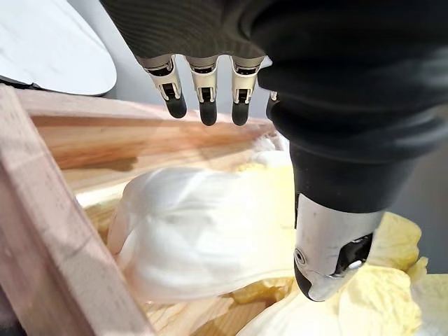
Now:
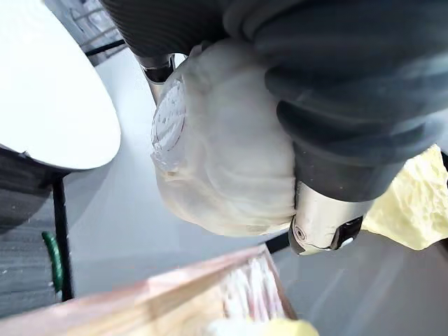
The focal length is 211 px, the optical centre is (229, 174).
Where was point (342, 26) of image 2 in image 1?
on the gripper
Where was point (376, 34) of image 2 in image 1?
on the gripper
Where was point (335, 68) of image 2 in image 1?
on the gripper
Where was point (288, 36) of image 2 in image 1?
on the gripper
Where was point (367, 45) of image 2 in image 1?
on the gripper
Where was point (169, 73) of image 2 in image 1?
on the gripper
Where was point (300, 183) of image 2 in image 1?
on the gripper
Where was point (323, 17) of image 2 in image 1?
on the gripper
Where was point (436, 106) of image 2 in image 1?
on the gripper
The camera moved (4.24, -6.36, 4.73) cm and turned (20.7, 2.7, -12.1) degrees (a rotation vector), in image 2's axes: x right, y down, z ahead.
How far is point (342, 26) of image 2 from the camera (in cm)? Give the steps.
In image 1: it moves with the camera, so can't triangulate
Depth by eye: about 4.6 cm
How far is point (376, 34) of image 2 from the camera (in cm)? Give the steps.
In image 1: it moves with the camera, so can't triangulate
Depth by eye: about 4.5 cm
